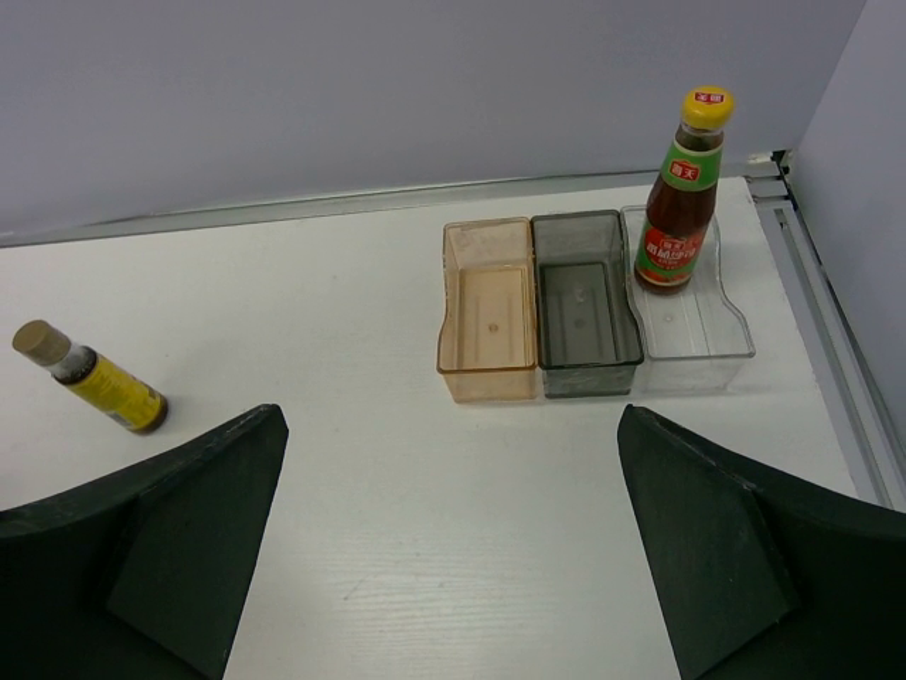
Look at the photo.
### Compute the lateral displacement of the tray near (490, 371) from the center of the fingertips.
3.2 centimetres to the right, roughly.

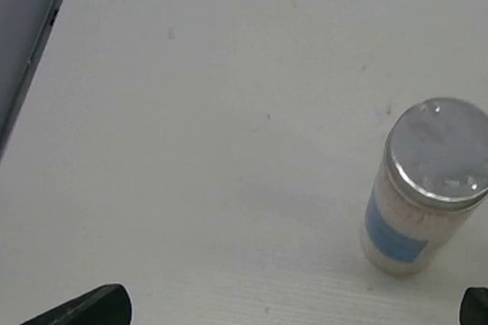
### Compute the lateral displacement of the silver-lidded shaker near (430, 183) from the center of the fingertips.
5.9 centimetres to the right, roughly.

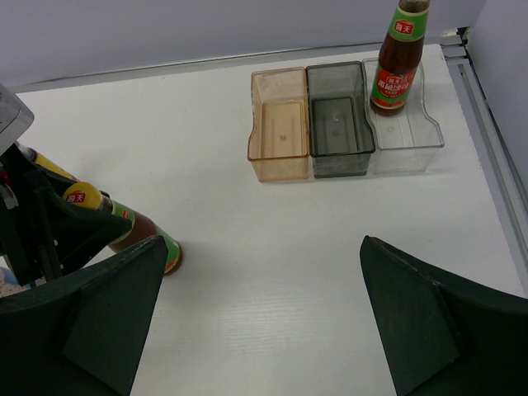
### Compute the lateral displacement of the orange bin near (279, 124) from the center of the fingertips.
2.6 centimetres to the right, roughly.

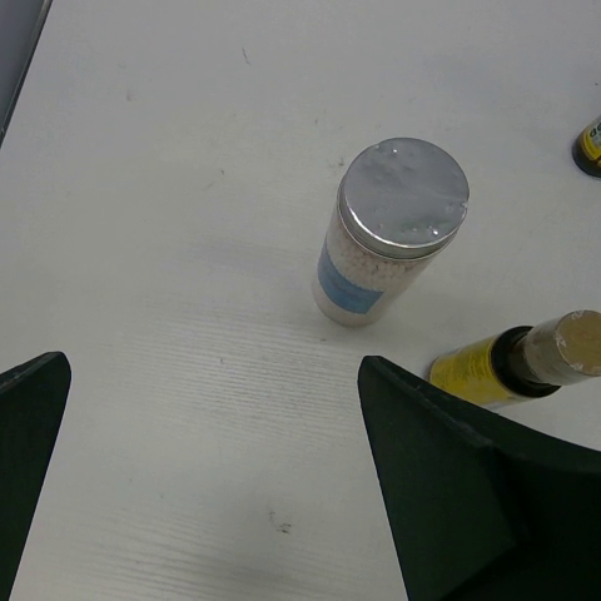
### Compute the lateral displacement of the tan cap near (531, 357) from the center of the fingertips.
13.6 centimetres to the right, roughly.

